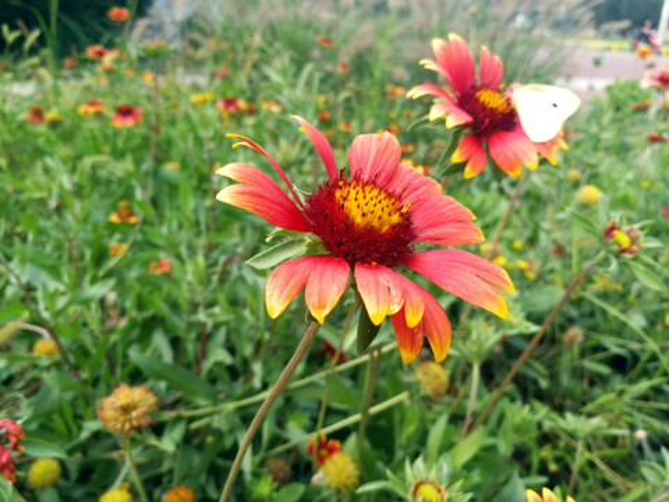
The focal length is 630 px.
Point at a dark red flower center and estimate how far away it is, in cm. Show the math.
Pixel: (361, 222)
Opposite edges: (307, 198), (411, 248)
Span in the image = √((411 − 307)² + (248 − 198)²) = 115 px
Physical span ≈ 2.6 cm
Distance from the camera = focal length × physical span ÷ span in the image = 630 × 2.6 ÷ 115 = 14.2 cm
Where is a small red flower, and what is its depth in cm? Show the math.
Pixel: (477, 109)
Opposite edges: (436, 39), (516, 176)
Span in the image = √((516 − 436)² + (176 − 39)²) = 159 px
Physical span ≈ 4.9 cm
Distance from the camera = focal length × physical span ÷ span in the image = 630 × 4.9 ÷ 159 = 19.4 cm
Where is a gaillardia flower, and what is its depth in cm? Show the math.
Pixel: (372, 240)
Opposite edges: (227, 165), (506, 313)
Span in the image = √((506 − 227)² + (313 − 165)²) = 316 px
Physical span ≈ 7.0 cm
Distance from the camera = focal length × physical span ÷ span in the image = 630 × 7.0 ÷ 316 = 14.0 cm
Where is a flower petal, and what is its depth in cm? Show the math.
Pixel: (464, 276)
Opposite edges: (413, 254), (513, 292)
Span in the image = √((513 − 413)² + (292 − 254)²) = 107 px
Physical span ≈ 2.3 cm
Distance from the camera = focal length × physical span ÷ span in the image = 630 × 2.3 ÷ 107 = 13.5 cm
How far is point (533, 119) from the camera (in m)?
0.16
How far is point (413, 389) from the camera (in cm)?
20.8
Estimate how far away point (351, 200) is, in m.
0.14
